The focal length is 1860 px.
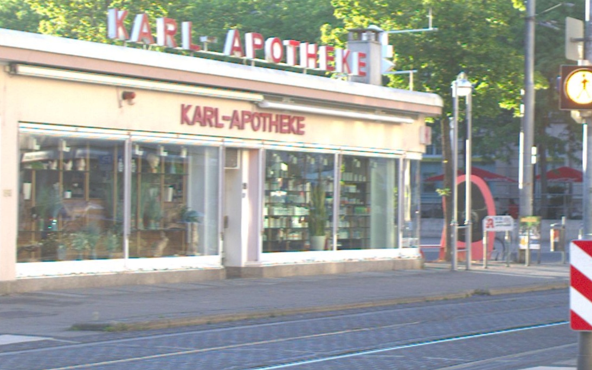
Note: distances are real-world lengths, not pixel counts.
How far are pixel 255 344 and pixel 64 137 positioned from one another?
59.3 ft

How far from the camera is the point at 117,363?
52.6 feet

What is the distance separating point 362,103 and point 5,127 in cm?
1201

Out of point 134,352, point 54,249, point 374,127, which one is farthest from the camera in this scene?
point 374,127

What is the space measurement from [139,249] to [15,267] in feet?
12.0

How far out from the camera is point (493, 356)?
56.9 feet

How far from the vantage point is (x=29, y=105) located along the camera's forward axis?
94.8ft

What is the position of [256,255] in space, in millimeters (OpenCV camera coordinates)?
(-768, 1372, 36247)

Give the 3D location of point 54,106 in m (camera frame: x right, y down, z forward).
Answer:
(-3.83, -1.23, 29.48)

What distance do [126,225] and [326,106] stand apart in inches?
296

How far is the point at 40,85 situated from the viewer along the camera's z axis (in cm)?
2913

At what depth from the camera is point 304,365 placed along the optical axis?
16107mm

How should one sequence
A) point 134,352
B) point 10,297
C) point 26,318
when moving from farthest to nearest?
1. point 10,297
2. point 26,318
3. point 134,352

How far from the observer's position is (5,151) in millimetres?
28559

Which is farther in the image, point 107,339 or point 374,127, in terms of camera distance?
point 374,127

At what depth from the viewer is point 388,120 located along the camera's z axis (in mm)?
40641

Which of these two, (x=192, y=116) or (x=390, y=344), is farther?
(x=192, y=116)

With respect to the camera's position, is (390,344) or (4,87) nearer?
(390,344)

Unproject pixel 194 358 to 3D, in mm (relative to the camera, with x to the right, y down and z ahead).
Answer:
(-919, 1565, 16808)

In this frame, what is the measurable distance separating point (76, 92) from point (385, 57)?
530 inches

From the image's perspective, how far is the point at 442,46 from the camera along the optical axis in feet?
158

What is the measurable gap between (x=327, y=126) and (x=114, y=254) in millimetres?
8105

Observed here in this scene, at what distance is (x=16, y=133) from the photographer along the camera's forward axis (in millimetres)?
28606
